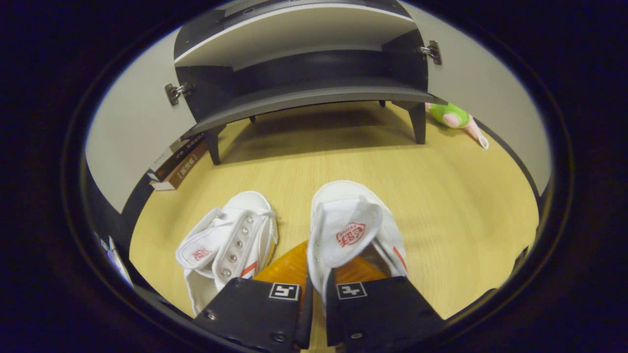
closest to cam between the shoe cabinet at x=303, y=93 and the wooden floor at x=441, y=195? wooden floor
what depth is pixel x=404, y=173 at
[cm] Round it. 23
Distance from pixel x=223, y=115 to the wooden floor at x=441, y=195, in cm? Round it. 39
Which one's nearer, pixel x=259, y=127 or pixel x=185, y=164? pixel x=185, y=164
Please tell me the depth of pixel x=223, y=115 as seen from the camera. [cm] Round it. 22
